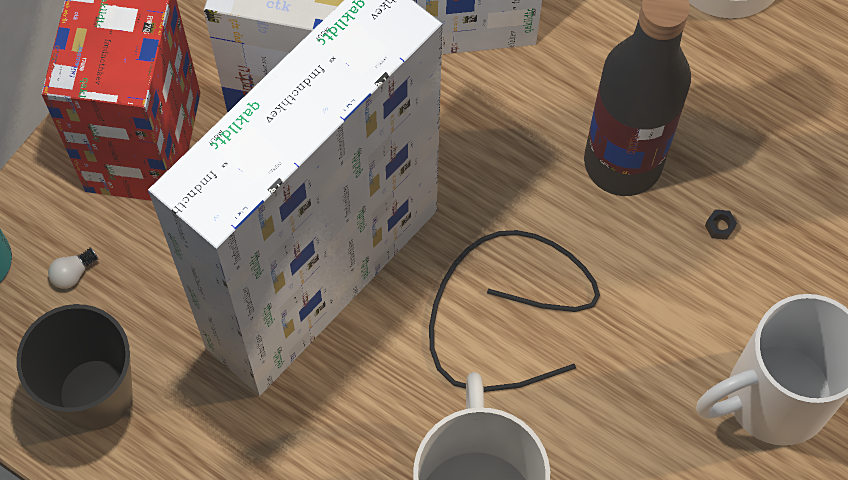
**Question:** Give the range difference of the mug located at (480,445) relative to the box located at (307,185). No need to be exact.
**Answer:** Approximately 18 cm

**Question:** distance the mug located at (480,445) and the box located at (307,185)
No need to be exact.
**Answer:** Approximately 27 cm

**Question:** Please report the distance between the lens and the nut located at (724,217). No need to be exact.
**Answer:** Approximately 125 cm

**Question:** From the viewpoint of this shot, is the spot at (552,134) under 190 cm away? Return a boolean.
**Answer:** True

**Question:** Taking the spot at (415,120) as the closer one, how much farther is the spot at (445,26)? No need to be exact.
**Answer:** Approximately 19 cm

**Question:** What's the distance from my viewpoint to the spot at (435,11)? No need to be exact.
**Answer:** Approximately 125 cm

